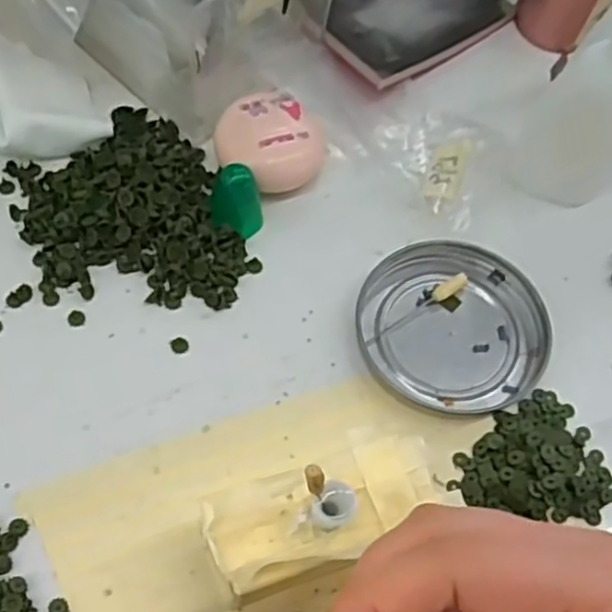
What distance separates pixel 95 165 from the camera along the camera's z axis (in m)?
0.33

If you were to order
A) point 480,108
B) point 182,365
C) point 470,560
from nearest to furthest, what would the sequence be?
1. point 470,560
2. point 182,365
3. point 480,108

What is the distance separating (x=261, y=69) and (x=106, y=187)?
104mm

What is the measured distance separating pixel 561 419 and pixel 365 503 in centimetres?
10.6

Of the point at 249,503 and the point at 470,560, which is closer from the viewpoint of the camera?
the point at 470,560

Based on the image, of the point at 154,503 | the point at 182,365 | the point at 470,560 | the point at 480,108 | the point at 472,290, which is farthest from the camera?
the point at 480,108

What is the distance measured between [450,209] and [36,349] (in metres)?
0.19

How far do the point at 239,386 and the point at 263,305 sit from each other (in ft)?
0.13

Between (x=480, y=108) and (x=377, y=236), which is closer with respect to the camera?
(x=377, y=236)

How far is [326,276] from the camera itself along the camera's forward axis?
0.32m

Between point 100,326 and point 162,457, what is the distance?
2.53 inches

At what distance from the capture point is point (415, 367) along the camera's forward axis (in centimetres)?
30.3

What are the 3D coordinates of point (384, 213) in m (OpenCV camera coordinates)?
(0.034, -0.039, 0.340)

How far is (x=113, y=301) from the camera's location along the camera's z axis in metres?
0.30

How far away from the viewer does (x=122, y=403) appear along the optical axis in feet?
0.92

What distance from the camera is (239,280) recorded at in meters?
0.31

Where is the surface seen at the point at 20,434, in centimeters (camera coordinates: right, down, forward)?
(-11.3, 5.0, 26.8)

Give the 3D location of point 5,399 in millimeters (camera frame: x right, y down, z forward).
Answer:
(-122, 37, 275)

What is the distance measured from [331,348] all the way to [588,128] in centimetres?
14.0

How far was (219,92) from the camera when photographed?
0.36 m

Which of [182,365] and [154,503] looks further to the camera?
[182,365]

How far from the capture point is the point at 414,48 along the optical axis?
38.1 cm

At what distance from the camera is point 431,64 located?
0.38 meters
